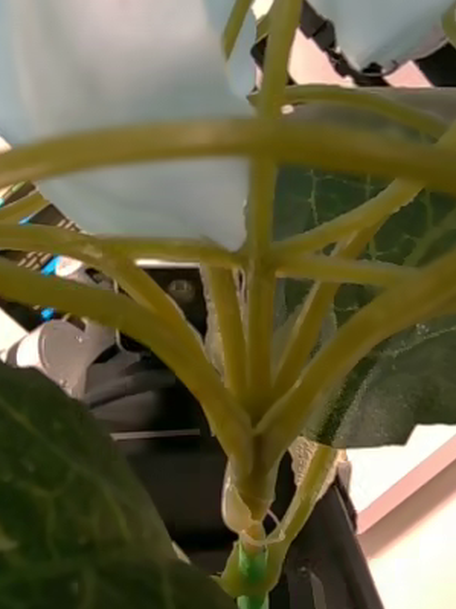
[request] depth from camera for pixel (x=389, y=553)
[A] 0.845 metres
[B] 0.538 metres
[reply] B
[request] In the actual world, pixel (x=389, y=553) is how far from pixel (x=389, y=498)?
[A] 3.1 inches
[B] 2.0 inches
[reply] B
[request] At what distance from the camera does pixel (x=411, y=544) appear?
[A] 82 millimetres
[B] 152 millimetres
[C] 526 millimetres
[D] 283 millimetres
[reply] C
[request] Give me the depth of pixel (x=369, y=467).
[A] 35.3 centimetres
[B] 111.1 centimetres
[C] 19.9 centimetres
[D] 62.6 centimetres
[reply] D
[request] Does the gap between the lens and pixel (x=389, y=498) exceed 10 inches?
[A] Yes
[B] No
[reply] A
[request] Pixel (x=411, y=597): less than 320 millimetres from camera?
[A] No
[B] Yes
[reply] A
